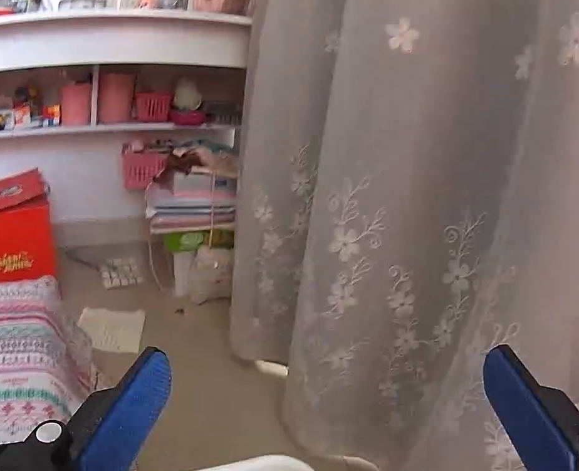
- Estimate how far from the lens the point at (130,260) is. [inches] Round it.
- Depth: 48 inches.
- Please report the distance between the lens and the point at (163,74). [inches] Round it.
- I'd say 42 inches.
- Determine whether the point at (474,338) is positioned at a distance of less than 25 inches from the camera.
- Yes.
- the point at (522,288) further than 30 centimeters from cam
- No.
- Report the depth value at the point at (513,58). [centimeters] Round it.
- Maybe 30 centimeters.
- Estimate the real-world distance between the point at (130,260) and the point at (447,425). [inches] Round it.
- Approximately 45 inches.
